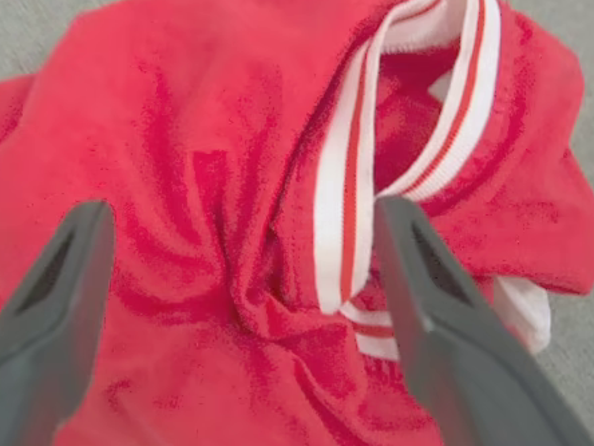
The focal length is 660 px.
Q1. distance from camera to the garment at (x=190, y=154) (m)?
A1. Somewhere near 0.171 m.

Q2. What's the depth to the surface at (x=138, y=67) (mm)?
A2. Approximately 187 mm.

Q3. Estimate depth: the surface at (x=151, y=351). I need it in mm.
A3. Approximately 171 mm.

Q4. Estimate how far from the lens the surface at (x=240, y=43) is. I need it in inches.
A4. I'd say 7.0 in.

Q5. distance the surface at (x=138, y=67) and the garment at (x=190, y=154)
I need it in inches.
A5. I get 1.5 in.

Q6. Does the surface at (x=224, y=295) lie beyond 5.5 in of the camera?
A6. Yep.

